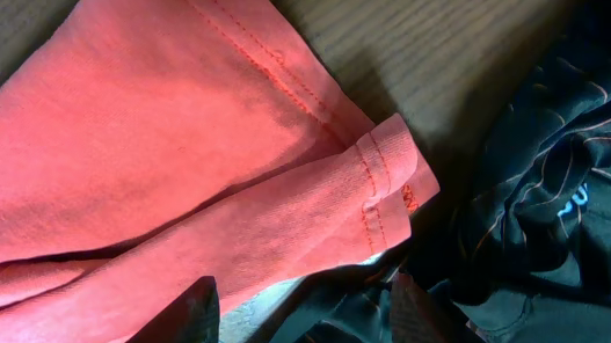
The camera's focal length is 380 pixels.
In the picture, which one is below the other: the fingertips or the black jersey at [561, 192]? The fingertips
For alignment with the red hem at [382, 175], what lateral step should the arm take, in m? Right: 0.029 metres
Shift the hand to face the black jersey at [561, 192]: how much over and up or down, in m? Right: 0.097 metres, then up: 0.004 metres
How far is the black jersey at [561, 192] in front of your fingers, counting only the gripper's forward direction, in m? Roughly 0.052 metres
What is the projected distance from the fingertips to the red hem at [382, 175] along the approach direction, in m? Roughly 0.052 metres
